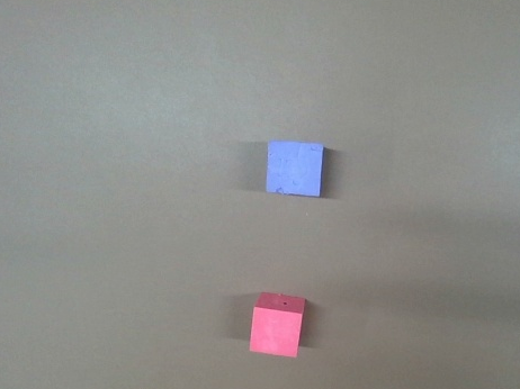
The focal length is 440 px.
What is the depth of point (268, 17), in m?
0.515
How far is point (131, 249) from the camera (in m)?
0.579
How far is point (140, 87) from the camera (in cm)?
53.4
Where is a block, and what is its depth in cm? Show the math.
Location: (278, 314)
Edges: (272, 353), (281, 294)
Apparent size = √((281 − 272)² + (353 − 294)²) = 60 px
Actual size ≈ 7.8 cm
Distance from the camera = focal length × actual size / apparent size = 440 × 7.8 / 60 = 57.2 cm
